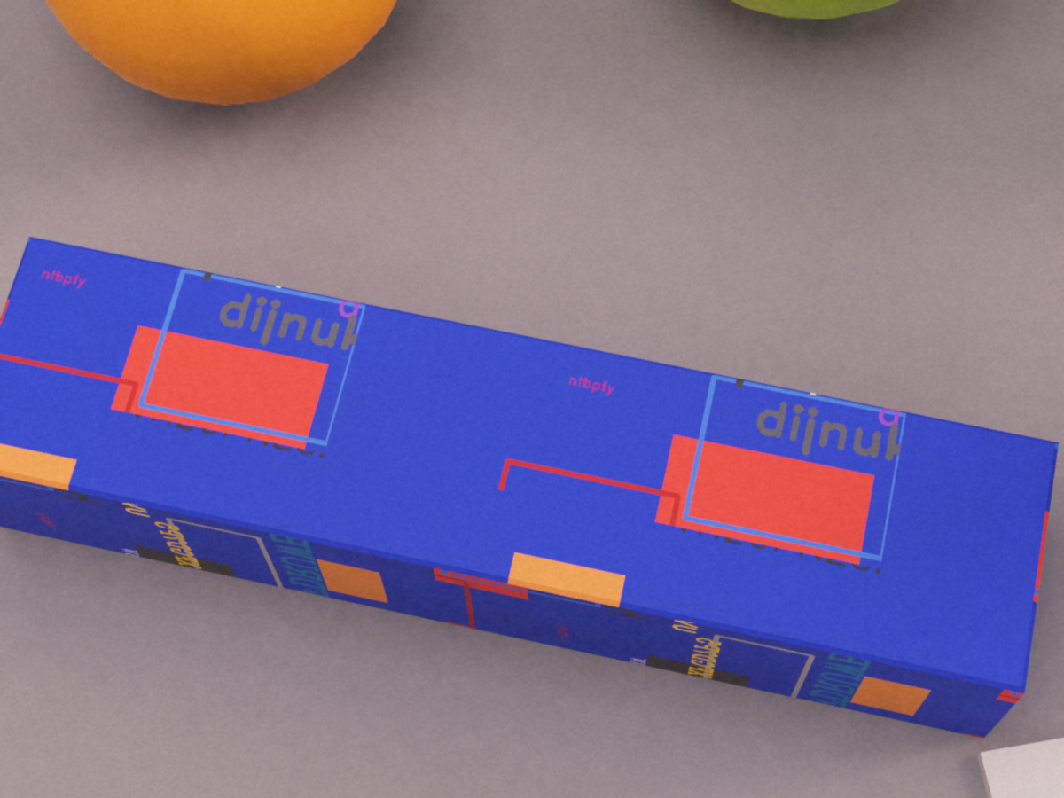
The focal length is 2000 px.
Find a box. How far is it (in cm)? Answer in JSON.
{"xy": [524, 486], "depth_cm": 34.8}
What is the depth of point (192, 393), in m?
0.356
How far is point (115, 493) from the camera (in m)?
0.349
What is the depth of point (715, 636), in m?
0.344
